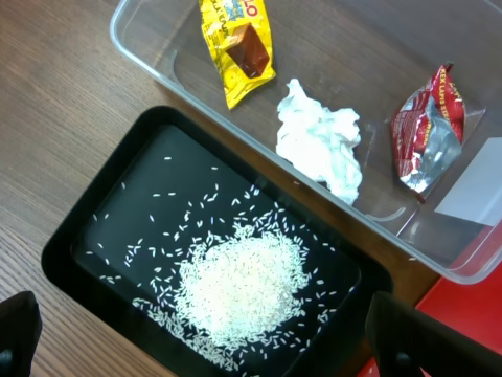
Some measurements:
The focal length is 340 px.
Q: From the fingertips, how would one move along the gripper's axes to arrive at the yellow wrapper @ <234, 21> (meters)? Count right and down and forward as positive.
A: (+0.022, -0.074, +0.233)
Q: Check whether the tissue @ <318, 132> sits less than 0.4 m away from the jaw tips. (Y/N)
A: Y
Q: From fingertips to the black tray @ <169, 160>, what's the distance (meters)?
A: 0.245
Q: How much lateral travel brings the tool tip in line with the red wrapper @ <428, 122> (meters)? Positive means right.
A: +0.183
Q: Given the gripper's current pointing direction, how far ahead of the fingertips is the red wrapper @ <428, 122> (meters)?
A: 0.203
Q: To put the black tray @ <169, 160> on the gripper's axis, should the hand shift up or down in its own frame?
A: down
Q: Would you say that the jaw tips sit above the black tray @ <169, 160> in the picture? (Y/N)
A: N
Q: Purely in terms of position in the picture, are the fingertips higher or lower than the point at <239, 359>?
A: higher
